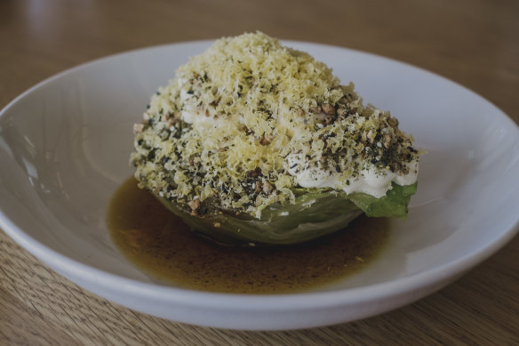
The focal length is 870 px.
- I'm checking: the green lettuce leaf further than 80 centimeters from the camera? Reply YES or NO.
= NO
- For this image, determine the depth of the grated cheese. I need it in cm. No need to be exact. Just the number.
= 37
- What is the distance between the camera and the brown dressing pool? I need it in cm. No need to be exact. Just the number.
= 38
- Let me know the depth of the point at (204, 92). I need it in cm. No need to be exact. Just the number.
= 39
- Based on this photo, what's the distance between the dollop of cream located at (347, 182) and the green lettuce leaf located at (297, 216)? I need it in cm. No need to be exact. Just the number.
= 3
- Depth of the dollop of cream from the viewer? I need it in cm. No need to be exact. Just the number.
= 35
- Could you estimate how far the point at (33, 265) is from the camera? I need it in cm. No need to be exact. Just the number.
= 36
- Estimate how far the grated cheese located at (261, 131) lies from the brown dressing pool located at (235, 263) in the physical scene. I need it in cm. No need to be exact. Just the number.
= 6
